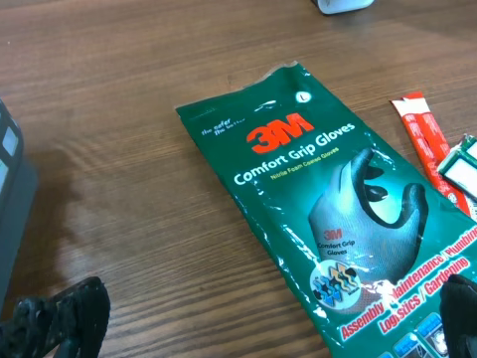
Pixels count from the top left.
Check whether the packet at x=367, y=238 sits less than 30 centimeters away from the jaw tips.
yes
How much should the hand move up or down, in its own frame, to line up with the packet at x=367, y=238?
down 5.8 centimeters
